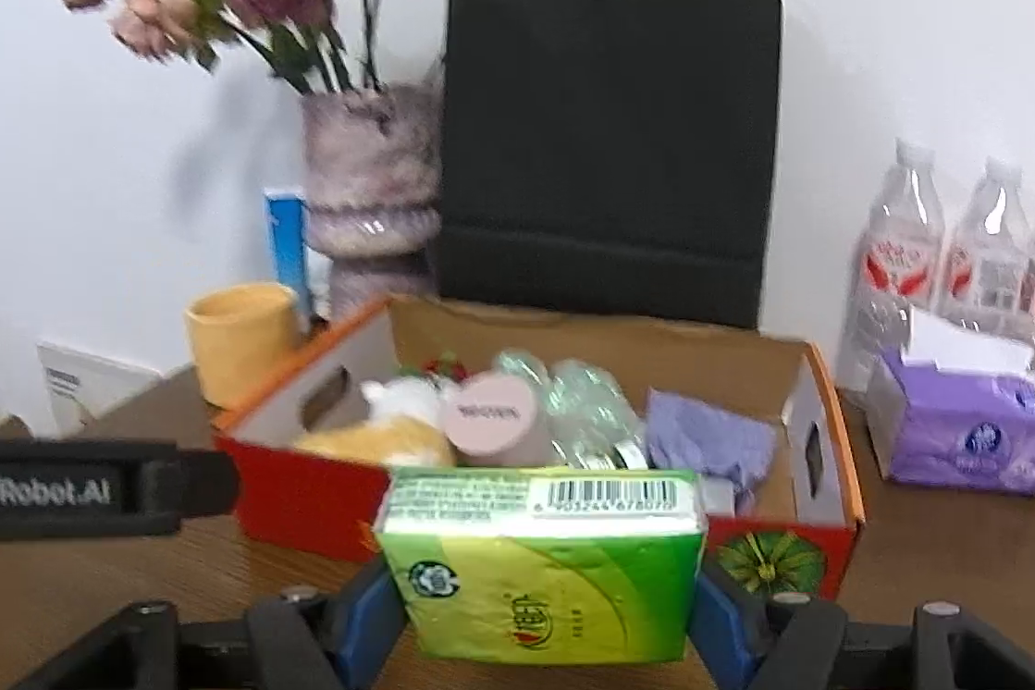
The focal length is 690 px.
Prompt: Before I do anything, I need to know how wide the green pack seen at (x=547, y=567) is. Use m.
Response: around 0.057 m

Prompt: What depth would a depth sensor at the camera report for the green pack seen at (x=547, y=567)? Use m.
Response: around 0.122 m

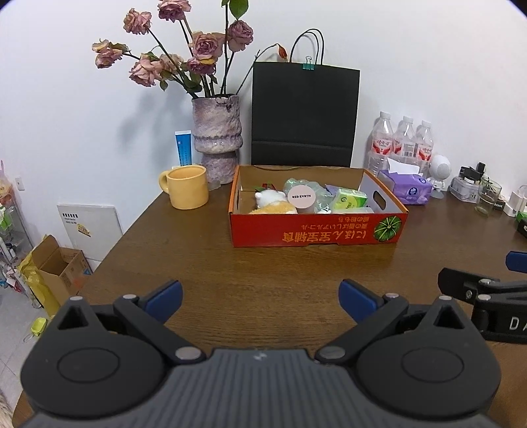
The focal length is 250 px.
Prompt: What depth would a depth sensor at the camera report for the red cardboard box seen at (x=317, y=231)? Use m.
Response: around 0.412 m

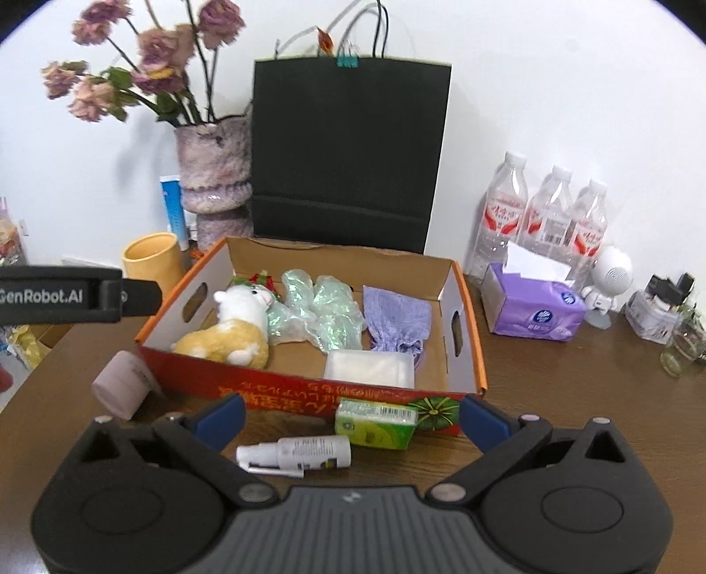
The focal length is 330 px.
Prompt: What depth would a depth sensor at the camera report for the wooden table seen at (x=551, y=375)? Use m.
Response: around 0.361 m

